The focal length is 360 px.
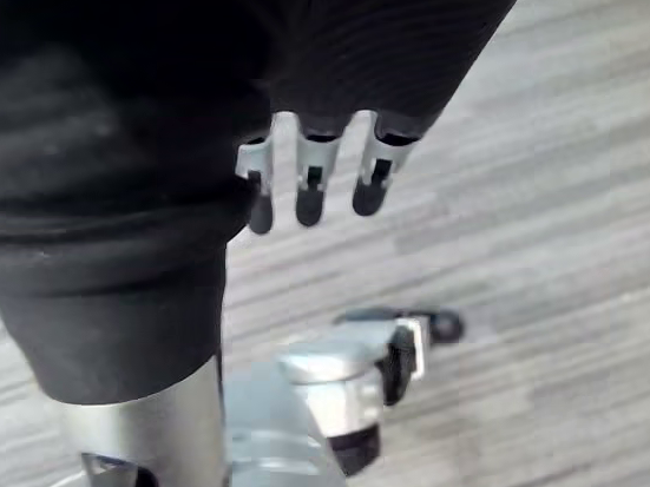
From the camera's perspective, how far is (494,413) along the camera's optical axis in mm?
531

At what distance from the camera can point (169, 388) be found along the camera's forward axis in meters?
0.11

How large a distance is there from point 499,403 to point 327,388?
0.36 metres

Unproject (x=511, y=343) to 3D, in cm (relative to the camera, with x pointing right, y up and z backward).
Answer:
(28.3, -15.3, -55.8)

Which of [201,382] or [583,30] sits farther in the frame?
[583,30]

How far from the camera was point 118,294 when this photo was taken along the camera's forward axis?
9.1 centimetres

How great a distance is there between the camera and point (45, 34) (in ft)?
0.19

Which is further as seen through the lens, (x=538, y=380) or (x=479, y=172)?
(x=479, y=172)

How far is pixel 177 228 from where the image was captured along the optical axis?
67 millimetres

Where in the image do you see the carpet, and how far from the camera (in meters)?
(544,237), 0.602 meters

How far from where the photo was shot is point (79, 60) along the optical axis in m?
0.06

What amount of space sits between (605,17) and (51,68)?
95.4 centimetres

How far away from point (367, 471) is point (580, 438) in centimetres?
30.6

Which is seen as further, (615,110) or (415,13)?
(615,110)

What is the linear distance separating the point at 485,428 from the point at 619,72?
660 millimetres

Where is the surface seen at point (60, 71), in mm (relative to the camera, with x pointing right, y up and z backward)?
(-48, 31, -62)

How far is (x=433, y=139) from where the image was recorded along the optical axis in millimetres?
663

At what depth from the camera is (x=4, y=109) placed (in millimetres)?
63
